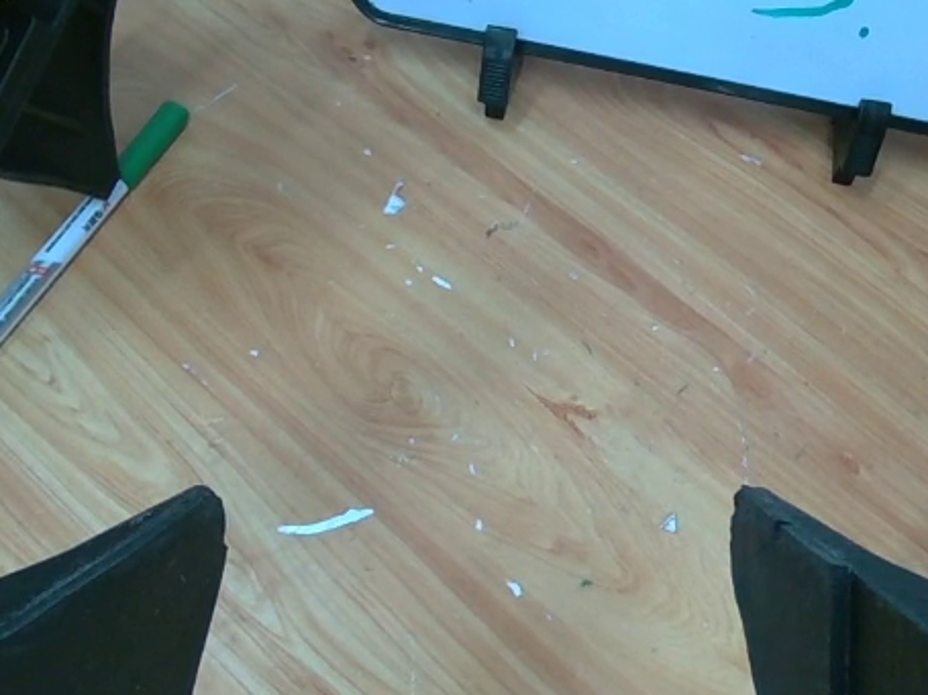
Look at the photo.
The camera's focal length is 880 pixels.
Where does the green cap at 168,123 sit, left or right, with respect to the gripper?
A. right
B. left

B.

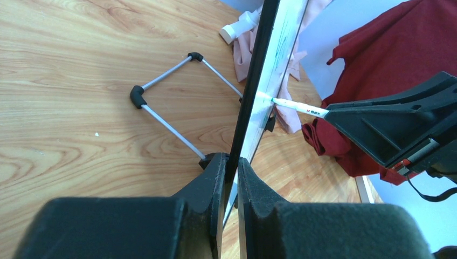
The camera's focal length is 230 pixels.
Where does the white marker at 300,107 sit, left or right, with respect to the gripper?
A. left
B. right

B.

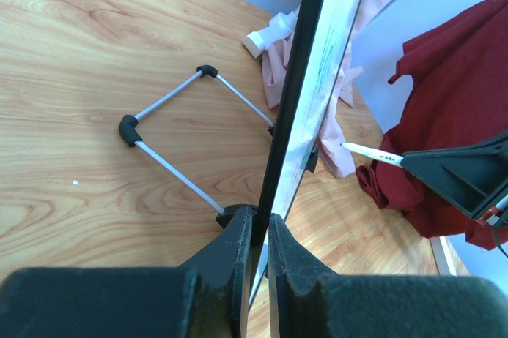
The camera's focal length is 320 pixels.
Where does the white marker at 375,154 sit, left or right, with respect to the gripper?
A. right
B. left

A.

